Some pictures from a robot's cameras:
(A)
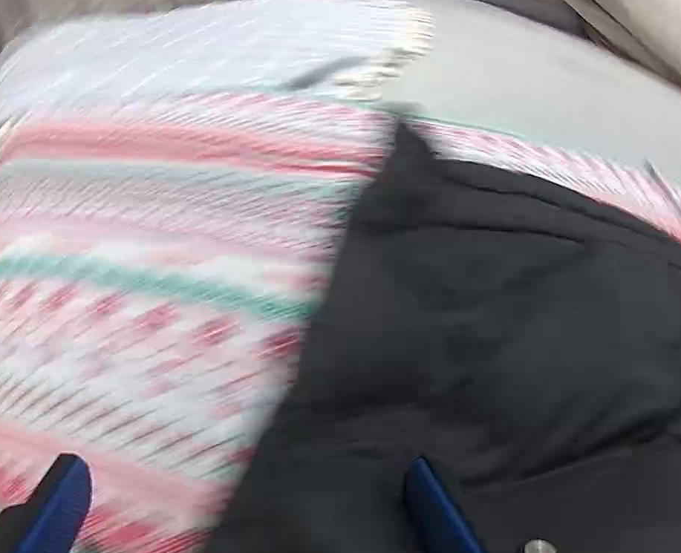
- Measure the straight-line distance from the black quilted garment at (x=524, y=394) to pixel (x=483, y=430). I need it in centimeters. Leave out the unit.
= 1.9
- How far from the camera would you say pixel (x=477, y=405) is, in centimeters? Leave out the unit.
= 14.0
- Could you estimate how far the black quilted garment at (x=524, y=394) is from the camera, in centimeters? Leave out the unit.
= 14.1
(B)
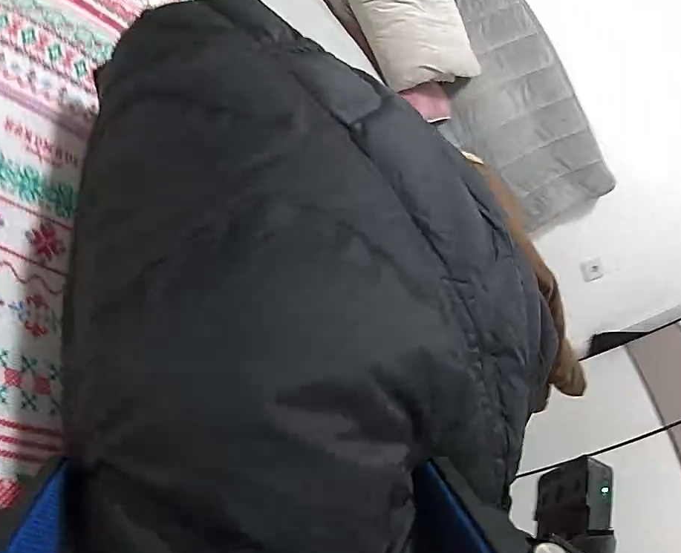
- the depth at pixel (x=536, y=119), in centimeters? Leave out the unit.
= 172.2
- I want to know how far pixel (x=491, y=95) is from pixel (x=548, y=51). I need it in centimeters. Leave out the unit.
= 35.7
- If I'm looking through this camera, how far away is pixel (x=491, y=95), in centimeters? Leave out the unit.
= 170.8
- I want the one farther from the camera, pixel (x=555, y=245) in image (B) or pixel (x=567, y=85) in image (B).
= pixel (x=555, y=245) in image (B)
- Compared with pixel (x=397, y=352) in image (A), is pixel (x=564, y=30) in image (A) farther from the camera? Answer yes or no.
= Yes.
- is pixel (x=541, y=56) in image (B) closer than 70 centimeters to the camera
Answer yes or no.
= No.
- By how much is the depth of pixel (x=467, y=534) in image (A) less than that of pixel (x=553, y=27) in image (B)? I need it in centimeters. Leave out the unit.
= 151.8
